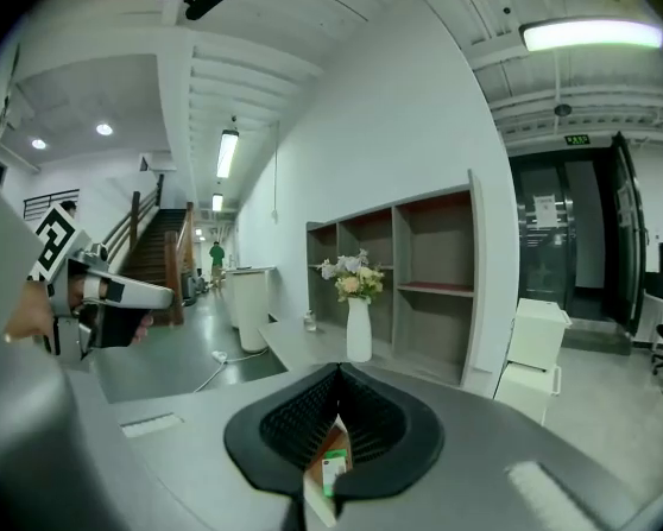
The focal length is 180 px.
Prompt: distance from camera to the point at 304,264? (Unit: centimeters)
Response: 137.9cm from the camera.

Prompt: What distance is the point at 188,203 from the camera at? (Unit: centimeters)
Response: It's about 342.6cm away.

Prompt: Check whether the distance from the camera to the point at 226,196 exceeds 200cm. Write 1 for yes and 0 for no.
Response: 1

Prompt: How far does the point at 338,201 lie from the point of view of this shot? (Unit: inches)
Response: Close to 39.9in.

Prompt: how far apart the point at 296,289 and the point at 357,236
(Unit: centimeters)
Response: 85.9cm

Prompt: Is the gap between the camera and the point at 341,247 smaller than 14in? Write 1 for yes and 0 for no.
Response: 0

